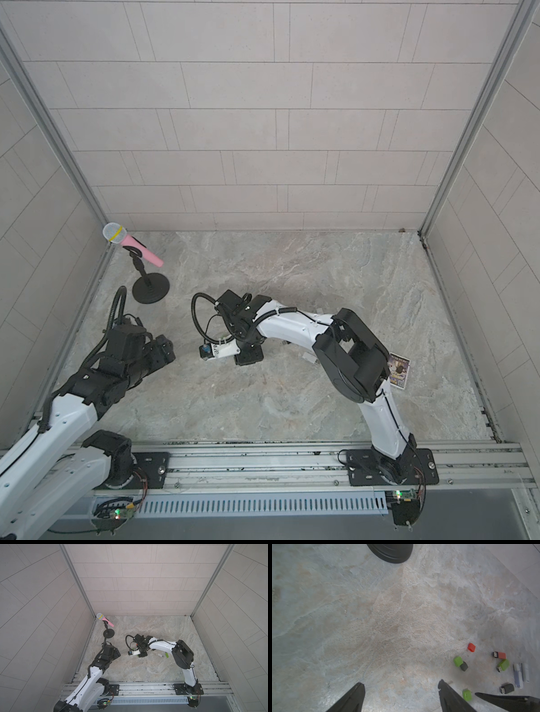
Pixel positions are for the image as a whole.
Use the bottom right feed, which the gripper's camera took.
TCP line-up move for the black drive at (506, 688): 0.290 m right / 0.158 m down
remaining stroke from the gripper tips to the red drive at (499, 655): 0.151 m
end effector to the green drive at (503, 665) axial: 0.135 m
lateral gap from the fingertips to the green drive at (503, 665): 0.288 m right
the black drive at (506, 688) distance from lens: 0.258 m
